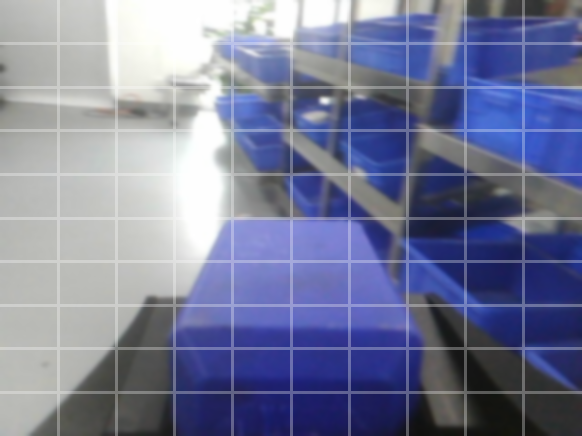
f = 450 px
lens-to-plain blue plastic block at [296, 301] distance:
82mm
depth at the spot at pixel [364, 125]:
2144mm
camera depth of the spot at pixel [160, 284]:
1889mm
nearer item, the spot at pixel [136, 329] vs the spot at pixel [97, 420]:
the spot at pixel [97, 420]
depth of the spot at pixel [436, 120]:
1364mm
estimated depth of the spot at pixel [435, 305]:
108mm
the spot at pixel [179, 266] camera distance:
2033mm
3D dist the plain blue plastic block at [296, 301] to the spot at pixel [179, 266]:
2033mm
